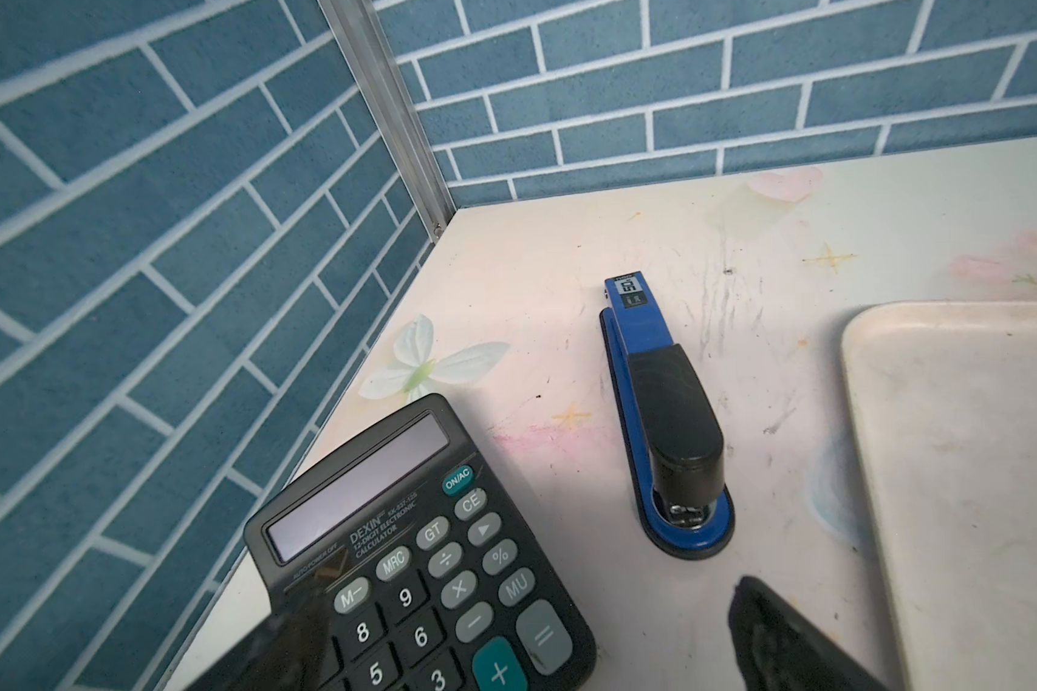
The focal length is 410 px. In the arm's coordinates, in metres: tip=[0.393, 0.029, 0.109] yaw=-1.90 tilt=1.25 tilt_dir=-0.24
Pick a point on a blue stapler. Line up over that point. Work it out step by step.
Blue stapler: at (674, 441)
Where the gripper would land: (578, 673)
Error right in the picture ~ 0.048 m
Error up in the picture ~ 0.057 m
Picture right, in the arm's axes = (cos(yaw), sin(yaw)) = (cos(-1.90), sin(-1.90)) = (-0.323, -0.946)
Picture up, in the arm's axes = (-sin(yaw), cos(yaw)) = (0.946, -0.323)
Move = error right * picture right + error up * picture up = 0.048 * (-0.323, -0.946) + 0.057 * (0.946, -0.323) = (0.038, -0.064) m
New position = tip + move = (0.393, 0.029) + (0.038, -0.064) = (0.431, -0.035) m
Length of the move = sqrt(0.038**2 + (-0.064)**2) = 0.074 m
Lined up already (within 0.02 m)? 0.074 >= 0.02, so no
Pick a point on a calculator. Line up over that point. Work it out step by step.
Calculator: at (394, 548)
Where the gripper would land: (578, 673)
Error right in the picture ~ -0.084 m
Error up in the picture ~ 0.048 m
Picture right, in the arm's axes = (cos(yaw), sin(yaw)) = (cos(-1.90), sin(-1.90)) = (-0.323, -0.946)
Picture up, in the arm's axes = (-sin(yaw), cos(yaw)) = (0.946, -0.323)
Move = error right * picture right + error up * picture up = -0.084 * (-0.323, -0.946) + 0.048 * (0.946, -0.323) = (0.073, 0.064) m
New position = tip + move = (0.393, 0.029) + (0.073, 0.064) = (0.466, 0.093) m
Length of the move = sqrt(0.073**2 + 0.064**2) = 0.097 m
Lined up already (within 0.02 m)? 0.097 >= 0.02, so no
